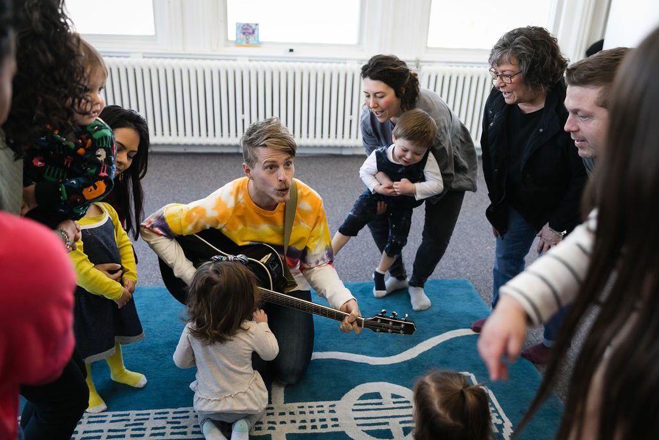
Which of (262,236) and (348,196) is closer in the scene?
(262,236)

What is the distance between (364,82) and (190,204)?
0.96 meters

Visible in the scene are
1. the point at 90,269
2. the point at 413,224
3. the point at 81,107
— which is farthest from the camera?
the point at 413,224

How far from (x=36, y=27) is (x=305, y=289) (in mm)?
1459

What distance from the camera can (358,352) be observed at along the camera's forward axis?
2.32 metres

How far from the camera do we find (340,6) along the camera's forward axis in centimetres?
478

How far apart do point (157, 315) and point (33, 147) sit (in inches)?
53.5

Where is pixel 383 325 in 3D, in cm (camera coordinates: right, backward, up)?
(19, -192, -38)

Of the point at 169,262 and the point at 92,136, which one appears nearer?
the point at 92,136

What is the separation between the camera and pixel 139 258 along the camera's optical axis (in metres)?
3.08

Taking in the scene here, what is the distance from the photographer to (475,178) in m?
2.52

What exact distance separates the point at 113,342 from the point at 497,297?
1639mm

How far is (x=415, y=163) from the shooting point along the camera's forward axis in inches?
93.3

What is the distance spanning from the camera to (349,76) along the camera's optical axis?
4685mm

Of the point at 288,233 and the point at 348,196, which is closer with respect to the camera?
the point at 288,233

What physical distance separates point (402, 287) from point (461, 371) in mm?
705

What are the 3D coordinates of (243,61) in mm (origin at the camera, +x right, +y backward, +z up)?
(-741, -4582, 1366)

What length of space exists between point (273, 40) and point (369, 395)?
3625 mm

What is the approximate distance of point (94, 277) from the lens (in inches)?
68.6

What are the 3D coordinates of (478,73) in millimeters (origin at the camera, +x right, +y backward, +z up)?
(1347, -4789, 1326)

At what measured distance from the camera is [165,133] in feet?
15.8

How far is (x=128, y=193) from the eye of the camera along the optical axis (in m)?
2.02

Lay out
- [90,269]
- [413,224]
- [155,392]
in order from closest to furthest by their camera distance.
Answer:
[90,269] < [155,392] < [413,224]
